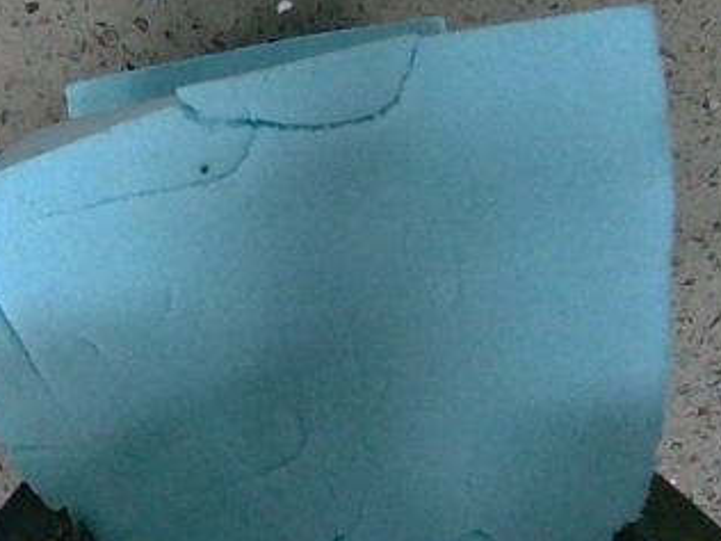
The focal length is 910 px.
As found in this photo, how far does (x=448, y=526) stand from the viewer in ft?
0.259

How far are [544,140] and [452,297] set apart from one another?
0.014 metres

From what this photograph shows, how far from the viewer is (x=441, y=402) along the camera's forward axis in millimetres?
76

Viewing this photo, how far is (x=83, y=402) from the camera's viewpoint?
0.073 metres

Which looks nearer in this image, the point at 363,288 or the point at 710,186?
the point at 363,288

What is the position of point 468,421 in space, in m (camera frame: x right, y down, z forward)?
(0.009, 0.012, 0.077)

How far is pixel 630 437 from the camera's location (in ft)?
0.259

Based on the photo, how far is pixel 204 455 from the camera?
0.247ft

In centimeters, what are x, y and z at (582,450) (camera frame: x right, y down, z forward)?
(1.8, 1.5, 7.9)

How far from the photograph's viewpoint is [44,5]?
0.192 m

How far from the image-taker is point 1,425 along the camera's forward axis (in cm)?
7.3

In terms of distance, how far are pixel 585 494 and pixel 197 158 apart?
0.045 meters

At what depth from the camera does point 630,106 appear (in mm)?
71

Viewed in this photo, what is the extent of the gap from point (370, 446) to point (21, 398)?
2.9 centimetres

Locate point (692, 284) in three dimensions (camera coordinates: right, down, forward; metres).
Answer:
(0.071, 0.003, 0.208)

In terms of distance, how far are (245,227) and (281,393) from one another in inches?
0.56

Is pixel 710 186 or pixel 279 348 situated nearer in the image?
pixel 279 348

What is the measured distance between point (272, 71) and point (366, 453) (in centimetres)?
3.2

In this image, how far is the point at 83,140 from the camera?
0.069 metres

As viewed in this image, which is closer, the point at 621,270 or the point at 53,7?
the point at 621,270

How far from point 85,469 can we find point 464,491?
3.2 cm
